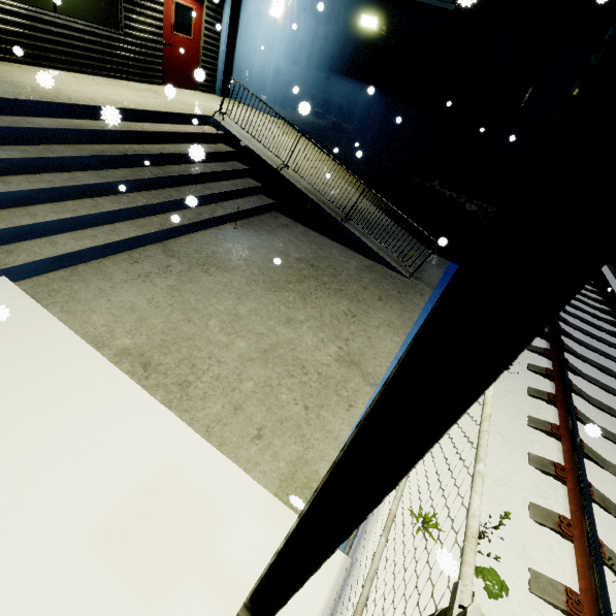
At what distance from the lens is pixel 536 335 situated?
62 centimetres

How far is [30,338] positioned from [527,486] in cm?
585

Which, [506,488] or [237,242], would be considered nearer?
[506,488]

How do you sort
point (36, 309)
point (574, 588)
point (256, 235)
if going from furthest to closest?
1. point (256, 235)
2. point (36, 309)
3. point (574, 588)

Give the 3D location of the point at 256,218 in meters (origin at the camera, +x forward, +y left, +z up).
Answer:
(8.05, 1.26, 2.17)

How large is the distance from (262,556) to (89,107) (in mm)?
7735

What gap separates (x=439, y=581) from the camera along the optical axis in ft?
9.47

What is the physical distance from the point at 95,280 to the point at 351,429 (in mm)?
4067

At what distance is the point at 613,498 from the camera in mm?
4105

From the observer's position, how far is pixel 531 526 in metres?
3.47

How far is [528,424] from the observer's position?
4.76 metres

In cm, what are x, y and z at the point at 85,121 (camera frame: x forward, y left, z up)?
(619, 416, 348)

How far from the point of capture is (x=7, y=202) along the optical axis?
4.57 metres

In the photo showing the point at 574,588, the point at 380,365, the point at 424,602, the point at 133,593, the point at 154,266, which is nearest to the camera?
the point at 133,593

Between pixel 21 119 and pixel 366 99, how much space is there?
27.7 ft

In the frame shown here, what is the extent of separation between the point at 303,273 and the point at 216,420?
146 inches

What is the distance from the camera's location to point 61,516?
236 centimetres

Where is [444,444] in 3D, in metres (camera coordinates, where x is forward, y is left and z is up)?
(4.15, -1.71, -1.72)

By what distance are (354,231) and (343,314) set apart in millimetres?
3019

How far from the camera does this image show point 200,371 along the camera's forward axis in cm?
393

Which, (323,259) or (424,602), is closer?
(424,602)

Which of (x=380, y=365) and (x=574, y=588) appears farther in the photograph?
(x=380, y=365)

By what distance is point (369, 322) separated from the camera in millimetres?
5840
